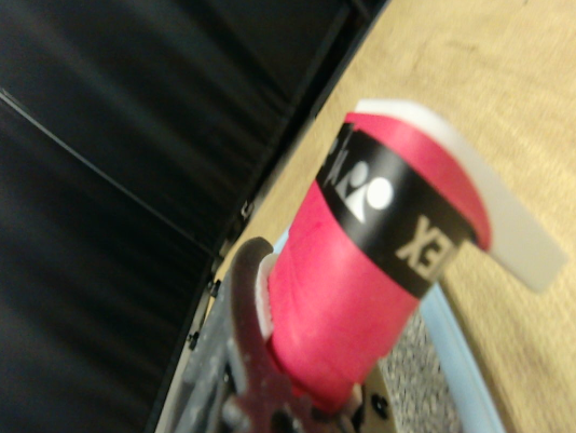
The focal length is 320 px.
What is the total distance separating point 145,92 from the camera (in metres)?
0.481

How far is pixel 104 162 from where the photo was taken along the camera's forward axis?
510mm

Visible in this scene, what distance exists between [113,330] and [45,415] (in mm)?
122

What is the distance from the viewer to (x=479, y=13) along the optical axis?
24.4 cm

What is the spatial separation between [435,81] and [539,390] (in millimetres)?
223

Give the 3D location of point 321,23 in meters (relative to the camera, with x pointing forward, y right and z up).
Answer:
(0.477, 0.050, 0.294)

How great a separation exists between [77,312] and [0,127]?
31.2 centimetres

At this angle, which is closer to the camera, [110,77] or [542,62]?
[542,62]

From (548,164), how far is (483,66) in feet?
0.333

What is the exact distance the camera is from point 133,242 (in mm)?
530

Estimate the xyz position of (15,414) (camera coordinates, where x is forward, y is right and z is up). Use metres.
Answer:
(0.360, -0.333, -0.241)

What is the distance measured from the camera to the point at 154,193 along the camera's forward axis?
1.816 ft

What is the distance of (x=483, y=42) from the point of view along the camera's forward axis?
0.741ft

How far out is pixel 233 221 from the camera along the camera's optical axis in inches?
23.71

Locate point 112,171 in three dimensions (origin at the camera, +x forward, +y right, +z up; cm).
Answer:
(51.9, -30.2, 7.6)

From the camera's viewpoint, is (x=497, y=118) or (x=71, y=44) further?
(x=71, y=44)

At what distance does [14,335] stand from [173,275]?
0.741 ft

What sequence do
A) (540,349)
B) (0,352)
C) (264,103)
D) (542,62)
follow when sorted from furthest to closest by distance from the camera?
(264,103) → (0,352) → (542,62) → (540,349)

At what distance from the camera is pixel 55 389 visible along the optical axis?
0.393 meters

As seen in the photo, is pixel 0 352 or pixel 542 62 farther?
pixel 0 352

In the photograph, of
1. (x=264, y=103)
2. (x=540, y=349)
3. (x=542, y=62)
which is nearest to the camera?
(x=540, y=349)

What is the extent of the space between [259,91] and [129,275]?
14.73 inches

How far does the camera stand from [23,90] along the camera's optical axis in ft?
1.440
